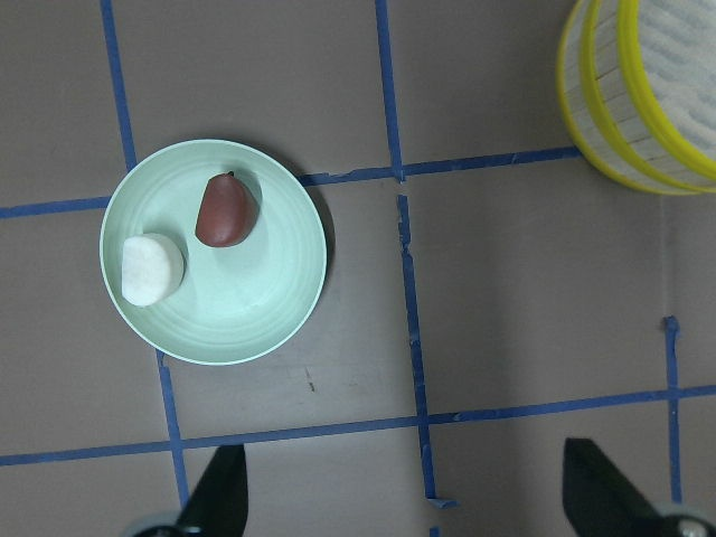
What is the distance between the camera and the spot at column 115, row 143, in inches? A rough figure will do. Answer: ~19 inches
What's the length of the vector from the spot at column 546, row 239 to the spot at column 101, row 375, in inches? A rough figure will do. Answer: ~17 inches
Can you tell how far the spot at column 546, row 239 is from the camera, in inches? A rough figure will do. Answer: ~19 inches
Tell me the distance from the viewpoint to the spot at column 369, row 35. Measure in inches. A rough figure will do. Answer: ~18 inches
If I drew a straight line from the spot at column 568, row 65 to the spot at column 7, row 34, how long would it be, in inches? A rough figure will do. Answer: ~19 inches
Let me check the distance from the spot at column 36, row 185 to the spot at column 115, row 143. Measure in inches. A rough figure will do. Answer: ~3 inches
